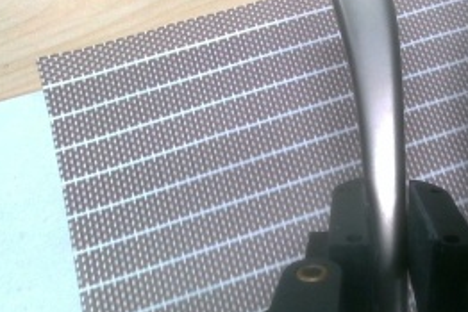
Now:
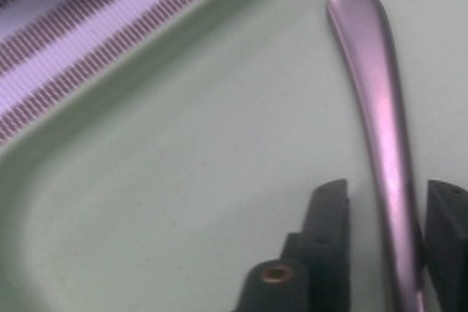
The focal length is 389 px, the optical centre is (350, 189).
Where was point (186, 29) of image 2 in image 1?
out of view
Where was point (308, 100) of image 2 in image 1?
out of view
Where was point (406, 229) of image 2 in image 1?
moved
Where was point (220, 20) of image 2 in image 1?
out of view
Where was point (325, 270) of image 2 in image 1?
on the gripper
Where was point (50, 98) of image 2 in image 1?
out of view
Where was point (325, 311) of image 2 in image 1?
on the gripper
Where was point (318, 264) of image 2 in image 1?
on the gripper
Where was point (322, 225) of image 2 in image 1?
on the gripper
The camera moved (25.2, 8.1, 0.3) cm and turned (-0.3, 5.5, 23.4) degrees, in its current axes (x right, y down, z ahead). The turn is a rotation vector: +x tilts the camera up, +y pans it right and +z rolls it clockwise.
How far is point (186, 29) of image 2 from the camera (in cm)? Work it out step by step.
Same point in image 1: out of view, so can't triangulate
Depth ≈ 12.2 cm
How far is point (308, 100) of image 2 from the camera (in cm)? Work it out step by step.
Same point in image 1: out of view, so can't triangulate
Depth ≈ 12.5 cm
